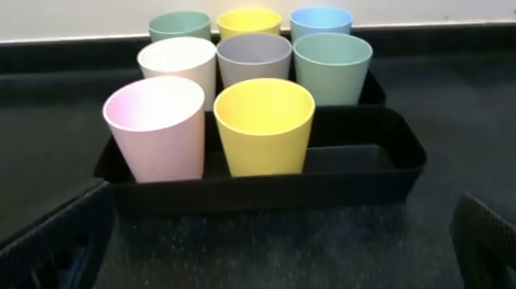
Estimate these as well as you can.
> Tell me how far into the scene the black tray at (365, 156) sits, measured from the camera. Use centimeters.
33.6
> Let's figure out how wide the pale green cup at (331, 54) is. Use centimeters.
6.6
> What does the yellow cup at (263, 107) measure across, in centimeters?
6.5
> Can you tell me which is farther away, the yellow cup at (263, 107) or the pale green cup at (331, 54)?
pale green cup
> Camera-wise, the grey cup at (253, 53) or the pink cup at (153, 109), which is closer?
pink cup
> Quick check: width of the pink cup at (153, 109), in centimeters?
6.8
